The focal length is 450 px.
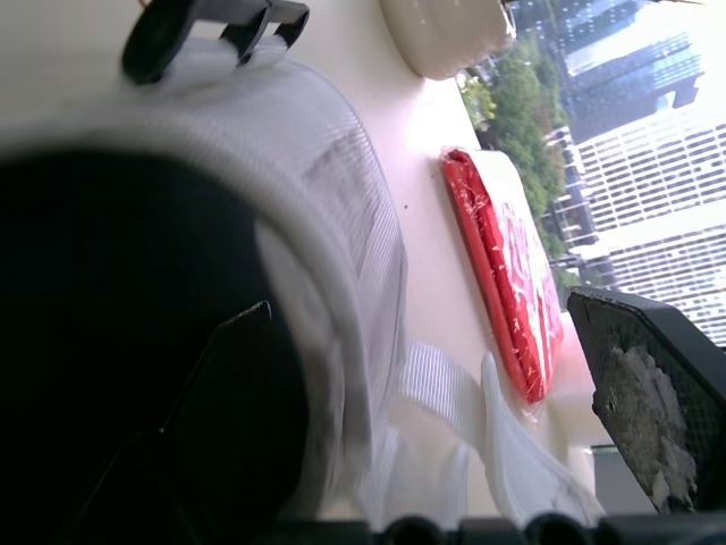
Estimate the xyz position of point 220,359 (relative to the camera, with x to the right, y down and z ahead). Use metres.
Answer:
(-0.025, 0.015, 0.077)

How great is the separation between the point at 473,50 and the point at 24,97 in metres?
0.343

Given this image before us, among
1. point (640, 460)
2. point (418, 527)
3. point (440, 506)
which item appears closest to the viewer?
point (418, 527)

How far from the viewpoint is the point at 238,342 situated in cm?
8.3

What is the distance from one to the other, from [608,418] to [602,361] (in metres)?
0.011

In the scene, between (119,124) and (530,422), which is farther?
(530,422)

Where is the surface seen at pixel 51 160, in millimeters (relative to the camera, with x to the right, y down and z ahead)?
(-67, -24, 95)

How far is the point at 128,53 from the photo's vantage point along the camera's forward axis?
8.6 centimetres

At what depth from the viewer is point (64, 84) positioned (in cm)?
10.4

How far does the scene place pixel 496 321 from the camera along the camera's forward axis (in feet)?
1.139

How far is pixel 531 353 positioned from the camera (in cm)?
34.8

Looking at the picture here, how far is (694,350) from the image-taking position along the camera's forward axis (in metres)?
0.067

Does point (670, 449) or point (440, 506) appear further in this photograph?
point (440, 506)

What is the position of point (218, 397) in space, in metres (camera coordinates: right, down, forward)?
(-0.024, 0.021, 0.075)

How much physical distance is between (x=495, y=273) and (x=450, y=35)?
19.3 centimetres

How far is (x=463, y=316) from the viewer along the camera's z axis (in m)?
0.317

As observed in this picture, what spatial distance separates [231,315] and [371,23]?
29.5 centimetres

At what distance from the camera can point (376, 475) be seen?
15.1 cm

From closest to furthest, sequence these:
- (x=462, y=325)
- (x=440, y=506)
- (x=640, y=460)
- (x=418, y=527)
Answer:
(x=418, y=527), (x=640, y=460), (x=440, y=506), (x=462, y=325)

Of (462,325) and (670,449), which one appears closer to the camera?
(670,449)

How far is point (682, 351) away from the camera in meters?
0.066
